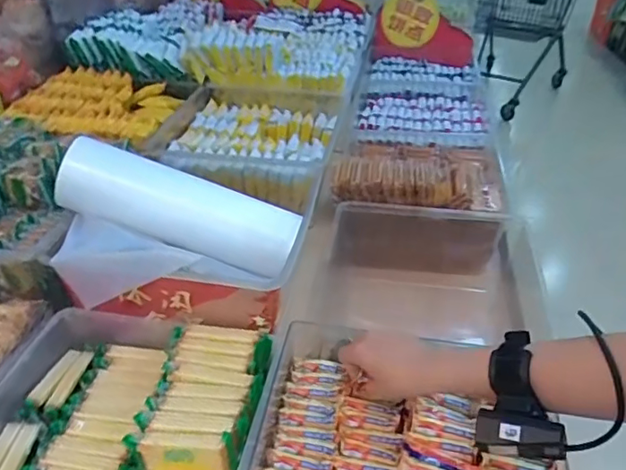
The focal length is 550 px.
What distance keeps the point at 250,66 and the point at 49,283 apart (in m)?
0.553

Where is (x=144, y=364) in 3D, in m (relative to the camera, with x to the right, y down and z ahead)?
(-0.207, 0.159, 0.675)

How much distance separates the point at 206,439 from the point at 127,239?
0.784 ft

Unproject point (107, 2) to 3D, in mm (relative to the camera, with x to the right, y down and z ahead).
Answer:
(-451, -511, 1207)

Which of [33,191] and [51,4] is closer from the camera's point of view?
[33,191]

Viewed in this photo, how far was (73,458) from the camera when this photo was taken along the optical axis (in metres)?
0.573

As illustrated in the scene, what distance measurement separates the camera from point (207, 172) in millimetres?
885

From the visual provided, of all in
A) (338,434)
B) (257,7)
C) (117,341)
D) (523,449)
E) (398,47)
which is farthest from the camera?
(398,47)

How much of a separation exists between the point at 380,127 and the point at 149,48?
50.8 centimetres

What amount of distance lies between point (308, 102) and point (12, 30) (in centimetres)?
58.9

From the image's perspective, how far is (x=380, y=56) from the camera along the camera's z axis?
154.5 cm

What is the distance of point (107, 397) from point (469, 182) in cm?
68.0

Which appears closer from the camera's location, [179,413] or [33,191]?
[179,413]

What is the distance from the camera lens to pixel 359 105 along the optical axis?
4.303 feet

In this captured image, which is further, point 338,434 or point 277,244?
point 277,244

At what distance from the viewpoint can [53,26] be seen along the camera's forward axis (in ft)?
3.517

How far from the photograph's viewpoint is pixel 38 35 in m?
1.081

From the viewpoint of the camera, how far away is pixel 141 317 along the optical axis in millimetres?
679

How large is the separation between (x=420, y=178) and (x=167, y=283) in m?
0.476

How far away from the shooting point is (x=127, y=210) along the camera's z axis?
683 millimetres

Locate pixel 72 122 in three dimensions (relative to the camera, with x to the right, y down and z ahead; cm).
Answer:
(-39.4, -18.4, 89.7)

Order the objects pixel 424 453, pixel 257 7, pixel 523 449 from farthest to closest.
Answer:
1. pixel 257 7
2. pixel 424 453
3. pixel 523 449

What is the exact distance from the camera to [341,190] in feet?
2.954
